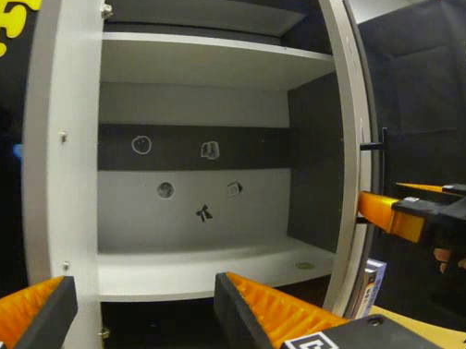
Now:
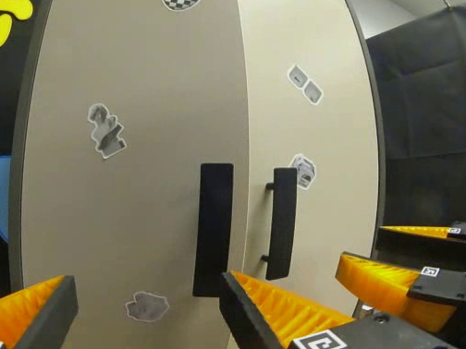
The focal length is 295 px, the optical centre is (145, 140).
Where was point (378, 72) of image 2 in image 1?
[370, 55]
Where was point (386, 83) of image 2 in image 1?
[379, 66]
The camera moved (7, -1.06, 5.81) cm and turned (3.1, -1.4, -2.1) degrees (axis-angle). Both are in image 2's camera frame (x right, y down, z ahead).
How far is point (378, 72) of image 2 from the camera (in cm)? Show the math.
Same point in image 1: (370, 55)
Lens distortion: too large to triangulate
Depth by eye ≈ 108.2 cm
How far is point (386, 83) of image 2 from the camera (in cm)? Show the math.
Same point in image 1: (379, 66)
Lens distortion: too large to triangulate
Depth by eye ≈ 104.0 cm
